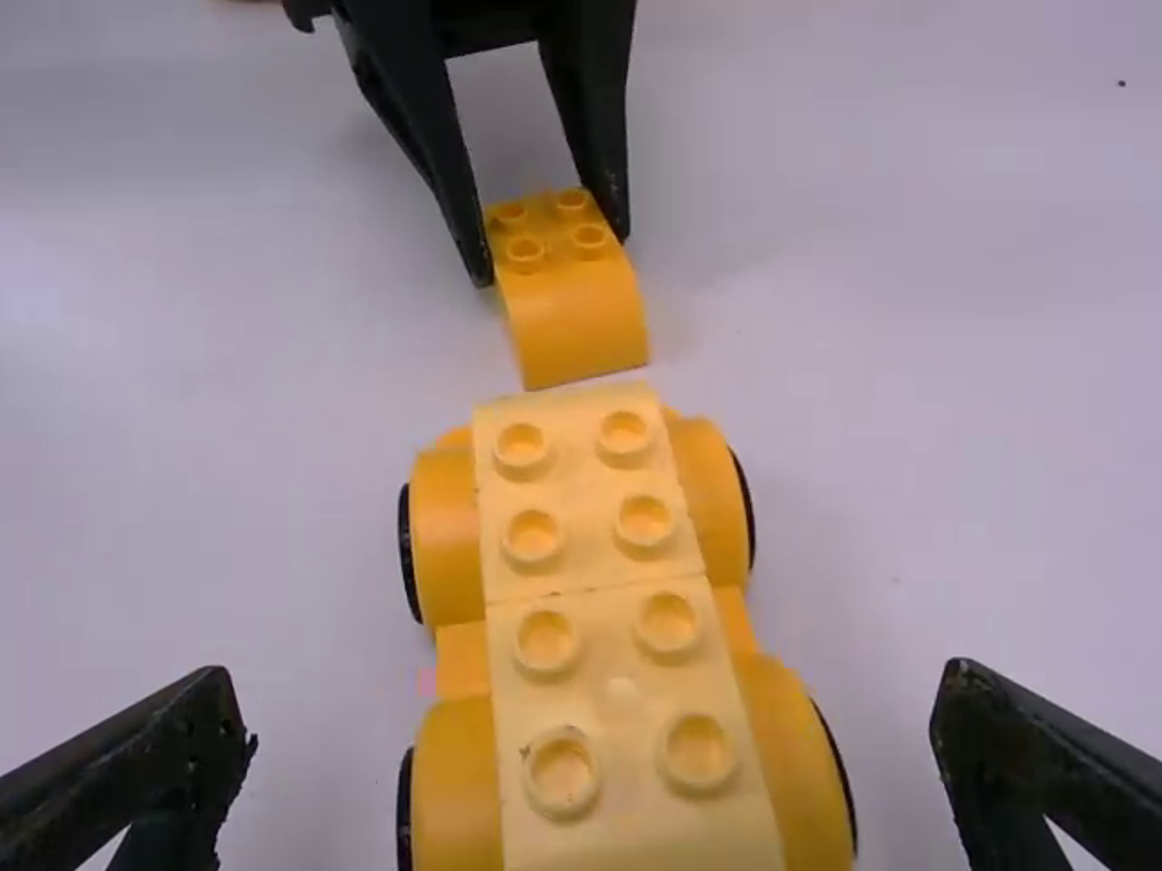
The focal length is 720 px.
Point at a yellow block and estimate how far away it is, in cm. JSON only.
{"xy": [567, 280], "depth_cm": 17.1}
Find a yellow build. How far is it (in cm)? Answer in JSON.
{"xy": [614, 730], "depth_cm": 8.8}
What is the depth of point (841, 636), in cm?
13.7
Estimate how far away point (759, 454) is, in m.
0.16
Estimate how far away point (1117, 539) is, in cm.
15.0
